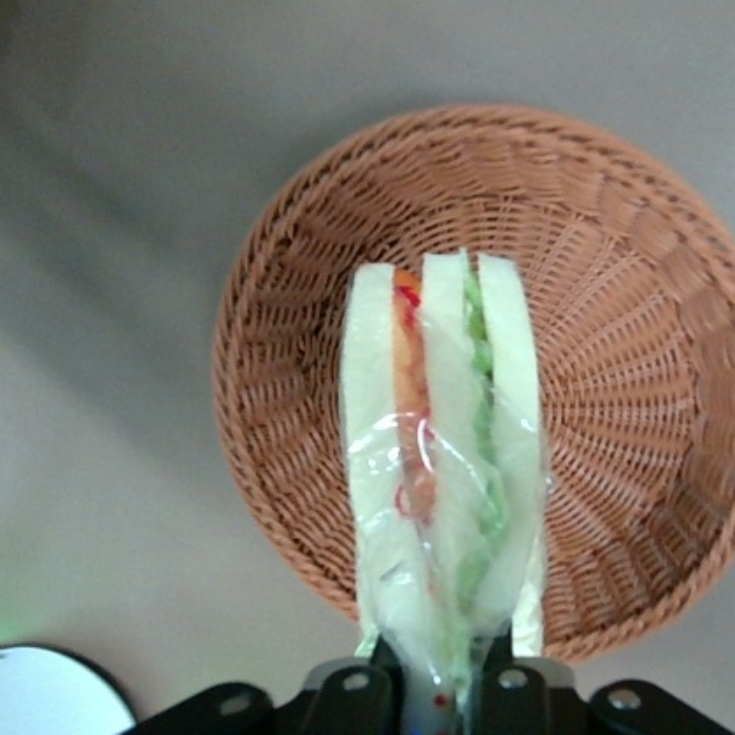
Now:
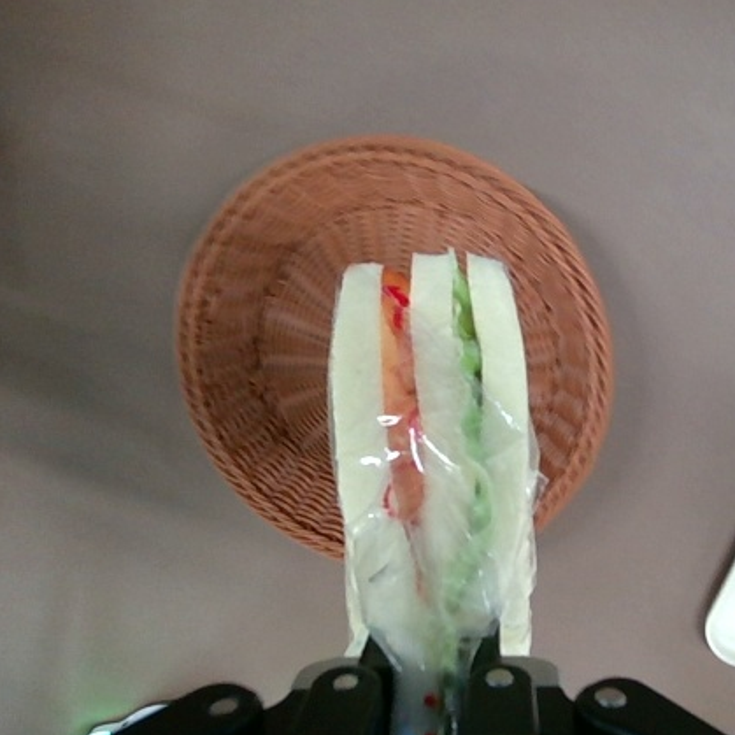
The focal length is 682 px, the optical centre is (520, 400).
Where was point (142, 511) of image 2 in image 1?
[109, 434]
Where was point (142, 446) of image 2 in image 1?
[138, 363]
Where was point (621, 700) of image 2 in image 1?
on the gripper
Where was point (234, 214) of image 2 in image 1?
[370, 150]
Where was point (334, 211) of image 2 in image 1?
[488, 190]
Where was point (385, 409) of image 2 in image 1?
moved
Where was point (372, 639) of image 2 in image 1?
on the gripper
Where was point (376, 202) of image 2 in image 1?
[544, 201]
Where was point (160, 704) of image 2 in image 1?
[48, 647]
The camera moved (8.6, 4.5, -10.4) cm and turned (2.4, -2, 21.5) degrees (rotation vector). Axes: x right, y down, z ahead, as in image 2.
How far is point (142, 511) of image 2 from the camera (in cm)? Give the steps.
In image 1: (109, 434)
Lens distortion: small
With the camera's turn undone = (109, 434) rotated by (-2.4, 2, -21.5) degrees = (183, 603)
Disparity in y = 603 − 511 = 92 px
Pixels from centre = 603 − 400 = 203 px
Depth = (focal length × move down − pixels from centre × move ahead) ÷ disparity = (682 × 4.5 − 203 × (-10.4)) ÷ 92 = (3069 − (-2111.2)) ÷ 92 = 5180.2 ÷ 92 = 56.3 cm
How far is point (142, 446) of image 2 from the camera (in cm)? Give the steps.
In image 1: (138, 363)
Lens distortion: small
With the camera's turn undone = (138, 363) rotated by (-2.4, 2, -21.5) degrees = (185, 527)
Disparity in y = 527 − 446 = 81 px
Pixels from centre = 527 − 400 = 127 px
Depth = (focal length × move down − pixels from centre × move ahead) ÷ disparity = (682 × 4.5 − 127 × (-10.4)) ÷ 81 = (3069 − (-1320.8)) ÷ 81 = 4389.8 ÷ 81 = 54.2 cm
